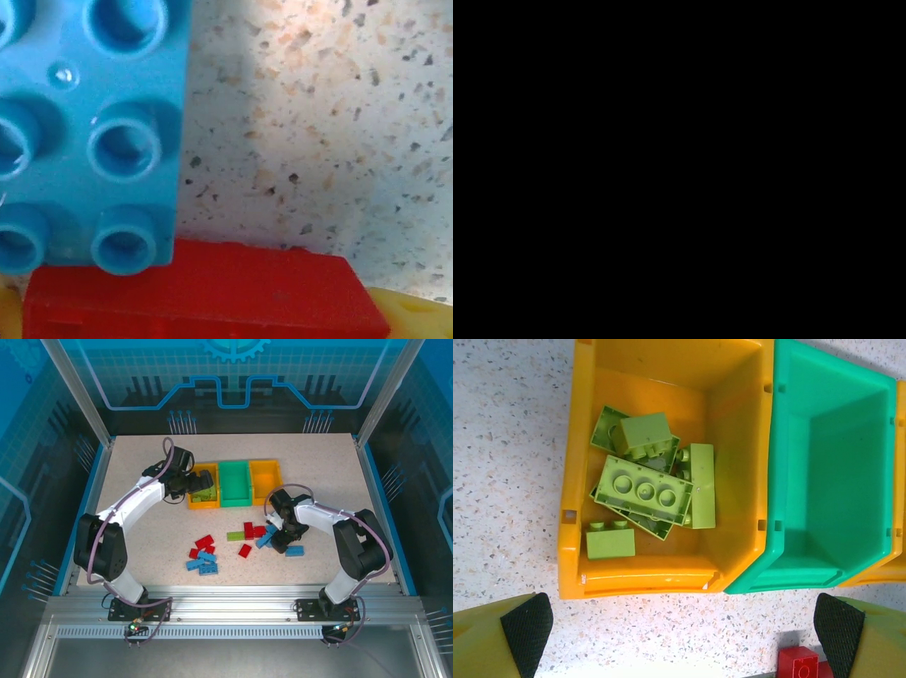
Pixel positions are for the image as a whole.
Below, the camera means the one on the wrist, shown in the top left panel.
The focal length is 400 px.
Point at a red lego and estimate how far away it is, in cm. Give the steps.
Pixel: (201, 318)
Endpoints: (22, 319), (384, 319)
Apparent size = 384 − 22 = 362 px
True size ≈ 6.4 cm
Distance = focal length × true size ÷ apparent size = 400 × 6.4 ÷ 362 = 7.1 cm
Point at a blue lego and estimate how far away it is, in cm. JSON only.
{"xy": [54, 82], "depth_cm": 5.0}
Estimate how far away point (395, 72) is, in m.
0.074
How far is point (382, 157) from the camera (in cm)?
8.2
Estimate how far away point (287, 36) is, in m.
0.069
